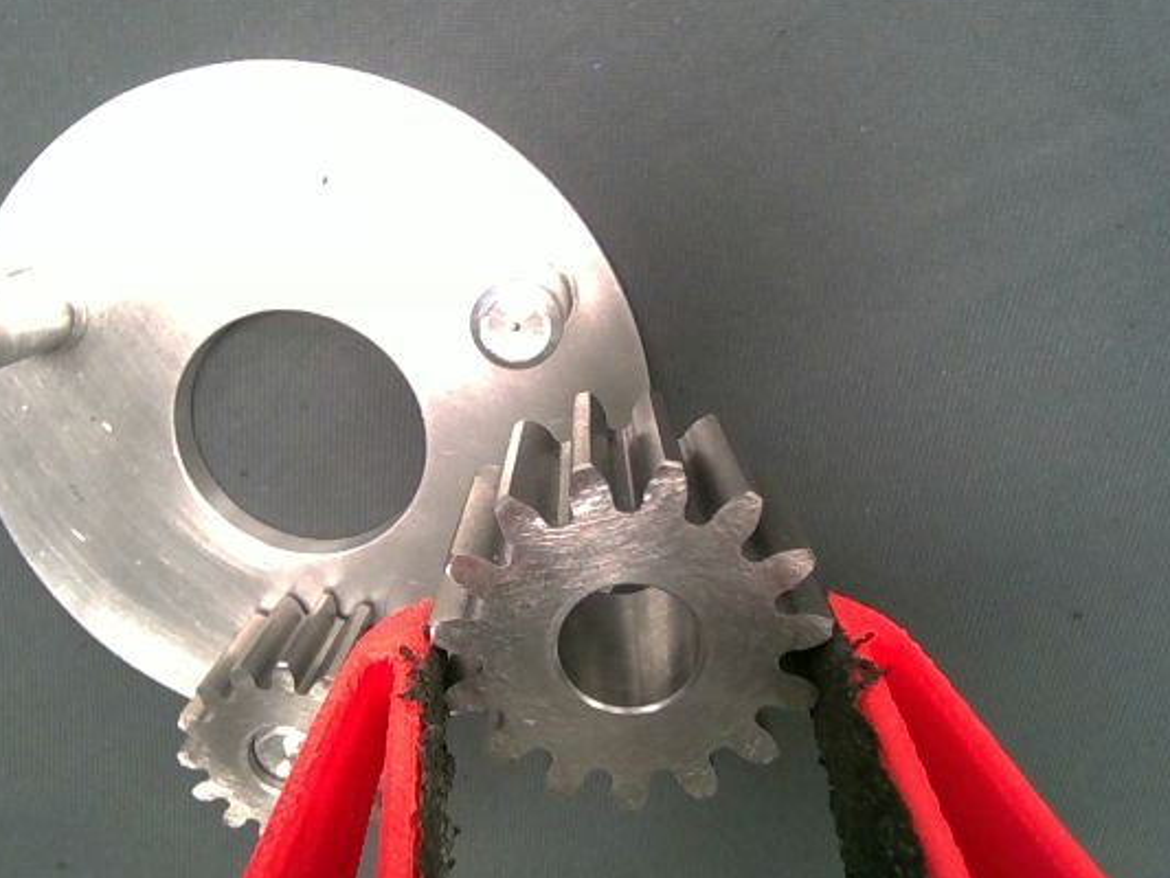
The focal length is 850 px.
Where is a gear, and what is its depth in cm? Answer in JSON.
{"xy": [615, 620], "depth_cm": 9.4}
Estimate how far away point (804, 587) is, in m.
0.09
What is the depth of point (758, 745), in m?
0.09
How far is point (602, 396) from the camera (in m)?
0.16
